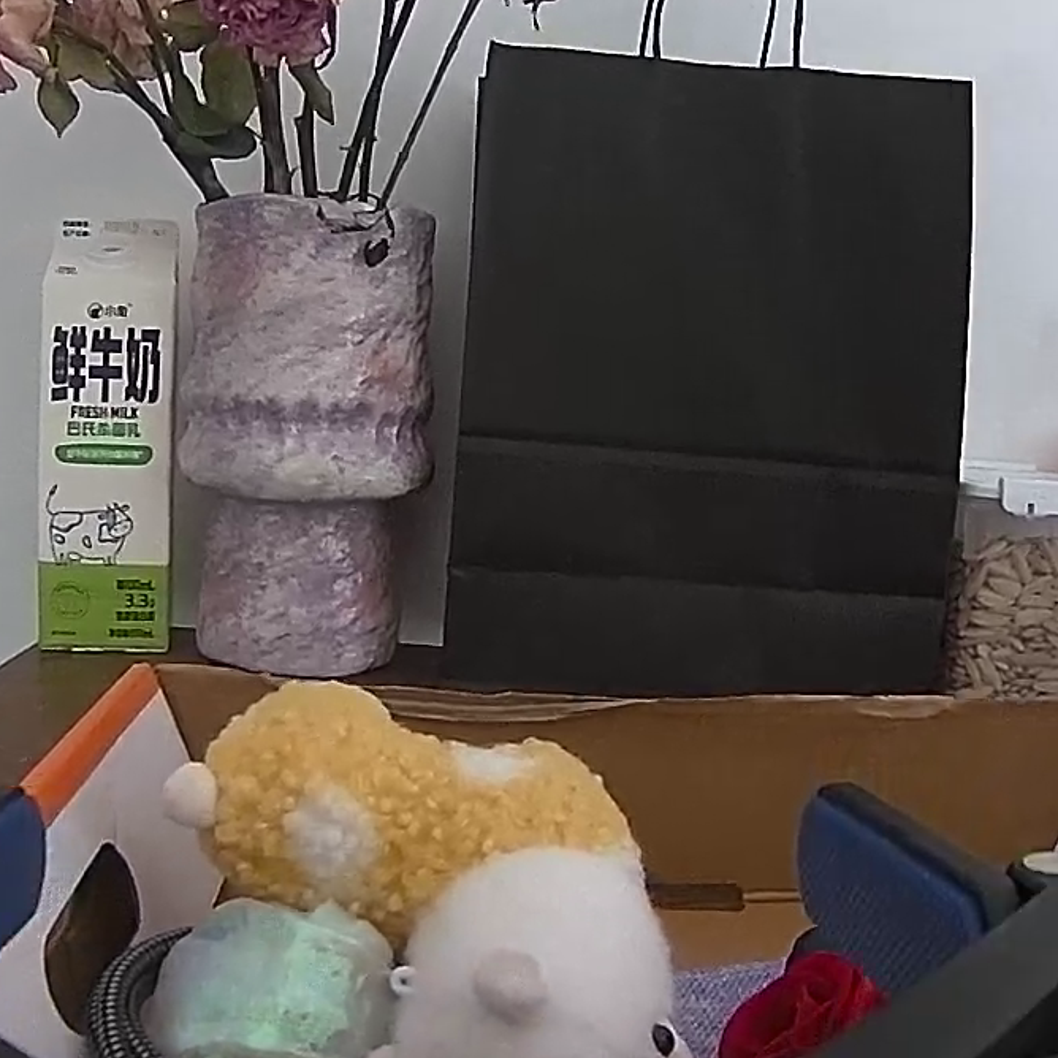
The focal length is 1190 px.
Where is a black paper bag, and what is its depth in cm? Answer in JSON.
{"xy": [710, 377], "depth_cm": 55.7}
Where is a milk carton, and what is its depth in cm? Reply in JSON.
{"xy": [108, 442], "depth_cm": 60.0}
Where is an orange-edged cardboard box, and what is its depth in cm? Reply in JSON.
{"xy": [957, 759], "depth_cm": 34.8}
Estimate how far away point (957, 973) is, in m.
0.075
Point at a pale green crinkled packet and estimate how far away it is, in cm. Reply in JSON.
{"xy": [273, 1009], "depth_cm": 21.1}
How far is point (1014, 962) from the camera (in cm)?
7.6
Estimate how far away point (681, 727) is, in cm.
34.8
